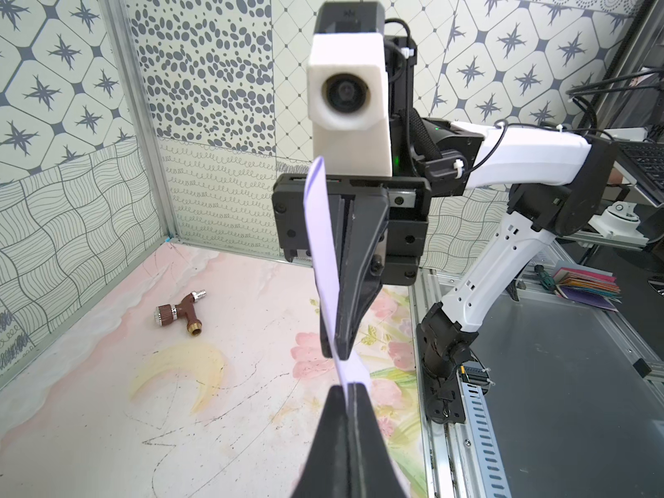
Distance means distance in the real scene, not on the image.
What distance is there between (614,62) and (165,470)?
3.331 ft

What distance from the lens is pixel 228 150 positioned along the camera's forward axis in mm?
734

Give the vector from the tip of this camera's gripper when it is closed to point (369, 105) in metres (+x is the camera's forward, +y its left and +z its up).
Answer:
(0.027, -0.012, 0.109)

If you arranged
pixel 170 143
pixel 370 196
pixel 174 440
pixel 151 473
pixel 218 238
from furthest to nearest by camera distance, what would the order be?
pixel 218 238, pixel 170 143, pixel 174 440, pixel 151 473, pixel 370 196

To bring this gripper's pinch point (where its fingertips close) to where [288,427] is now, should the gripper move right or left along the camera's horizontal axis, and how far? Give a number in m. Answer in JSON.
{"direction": "left", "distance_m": 0.076}

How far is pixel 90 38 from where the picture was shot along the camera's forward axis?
1.912 feet

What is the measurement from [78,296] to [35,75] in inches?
15.95

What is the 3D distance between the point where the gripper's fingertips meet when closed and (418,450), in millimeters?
476

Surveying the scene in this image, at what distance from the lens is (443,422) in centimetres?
49.6

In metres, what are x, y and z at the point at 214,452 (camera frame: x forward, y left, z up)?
(0.447, 0.179, -0.292)

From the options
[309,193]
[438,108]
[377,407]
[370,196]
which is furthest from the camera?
[438,108]

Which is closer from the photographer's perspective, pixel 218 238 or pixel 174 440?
pixel 174 440

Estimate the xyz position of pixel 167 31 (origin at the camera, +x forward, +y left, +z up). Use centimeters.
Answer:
(61.5, 35.4, 44.2)

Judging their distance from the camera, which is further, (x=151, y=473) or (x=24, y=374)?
(x=24, y=374)

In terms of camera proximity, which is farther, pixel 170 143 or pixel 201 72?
pixel 170 143

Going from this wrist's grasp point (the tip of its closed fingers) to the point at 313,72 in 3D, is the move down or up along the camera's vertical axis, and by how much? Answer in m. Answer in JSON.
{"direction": "up", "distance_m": 0.116}

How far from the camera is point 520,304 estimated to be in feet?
2.44

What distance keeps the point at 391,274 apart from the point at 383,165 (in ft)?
0.23

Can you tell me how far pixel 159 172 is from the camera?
793mm

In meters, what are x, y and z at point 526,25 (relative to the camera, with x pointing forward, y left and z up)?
(0.500, -0.367, 0.394)

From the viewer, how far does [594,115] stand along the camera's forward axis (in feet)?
1.69

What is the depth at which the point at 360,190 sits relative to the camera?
16.6 centimetres

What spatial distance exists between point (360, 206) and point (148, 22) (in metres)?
0.75

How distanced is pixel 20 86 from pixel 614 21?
1.05 m

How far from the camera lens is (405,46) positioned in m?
0.21

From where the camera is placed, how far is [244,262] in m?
0.79

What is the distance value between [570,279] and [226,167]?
1.00m
